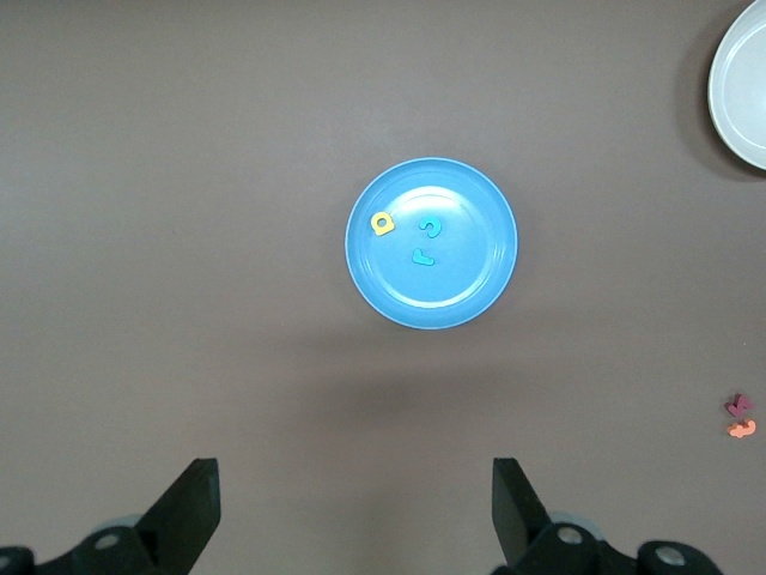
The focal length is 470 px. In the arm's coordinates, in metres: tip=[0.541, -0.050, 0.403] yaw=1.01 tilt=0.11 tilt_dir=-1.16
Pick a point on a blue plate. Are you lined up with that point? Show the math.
Blue plate: at (432, 242)
Where the gripper would land: (398, 285)
Gap right in the picture: about 0.041 m
Gap up in the picture: about 0.049 m
Picture right, in the arm's axes = (cos(yaw), sin(yaw)) = (cos(1.01), sin(1.01)) = (0.532, 0.847)
Picture up, in the arm's axes = (-sin(yaw), cos(yaw)) = (-0.847, 0.532)
Move = gap right * picture right + gap up * picture up = 0.041 * (0.532, 0.847) + 0.049 * (-0.847, 0.532) = (-0.020, 0.061) m
Goal = tip + move = (0.541, -0.050) + (-0.020, 0.061) = (0.521, 0.011) m
Length of the move = sqrt((-0.020)^2 + 0.061^2) = 0.064 m
Lined up (within 0.02 m)? 0.064 >= 0.02, so no
